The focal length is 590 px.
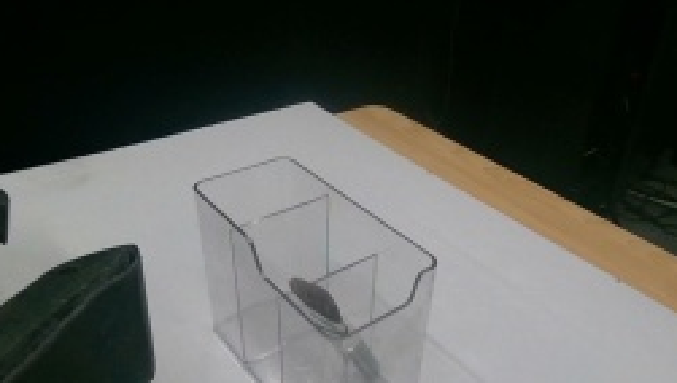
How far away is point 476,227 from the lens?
0.468 m

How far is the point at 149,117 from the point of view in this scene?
34.32 inches

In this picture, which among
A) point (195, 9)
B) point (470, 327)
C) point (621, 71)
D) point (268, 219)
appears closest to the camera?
point (268, 219)

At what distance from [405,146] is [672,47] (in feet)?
3.901

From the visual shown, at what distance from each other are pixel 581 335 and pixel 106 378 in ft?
1.153

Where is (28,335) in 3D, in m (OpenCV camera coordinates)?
(-0.033, 0.015, 0.064)

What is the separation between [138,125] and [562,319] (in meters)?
0.676

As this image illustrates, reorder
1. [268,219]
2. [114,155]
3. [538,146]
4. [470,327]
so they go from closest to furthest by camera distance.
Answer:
1. [268,219]
2. [470,327]
3. [114,155]
4. [538,146]

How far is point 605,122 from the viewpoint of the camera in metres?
1.616

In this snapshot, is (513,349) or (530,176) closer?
(513,349)

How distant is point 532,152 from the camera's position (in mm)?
1692

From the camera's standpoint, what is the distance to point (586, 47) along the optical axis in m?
1.483

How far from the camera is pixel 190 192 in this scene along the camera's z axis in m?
0.506

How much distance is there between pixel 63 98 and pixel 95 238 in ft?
1.310

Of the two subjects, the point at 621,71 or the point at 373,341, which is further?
the point at 621,71

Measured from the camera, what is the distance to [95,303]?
7.3 cm

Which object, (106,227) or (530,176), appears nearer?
(106,227)

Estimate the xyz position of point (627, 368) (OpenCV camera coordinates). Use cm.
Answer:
(17.7, 10.8, 34.1)

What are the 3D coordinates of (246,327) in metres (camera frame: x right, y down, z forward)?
(-0.048, 0.072, 0.312)

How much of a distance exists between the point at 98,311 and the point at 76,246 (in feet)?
1.306

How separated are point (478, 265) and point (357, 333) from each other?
20.6cm

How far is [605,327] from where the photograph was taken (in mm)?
371

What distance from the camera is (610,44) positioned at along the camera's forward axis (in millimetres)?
1442
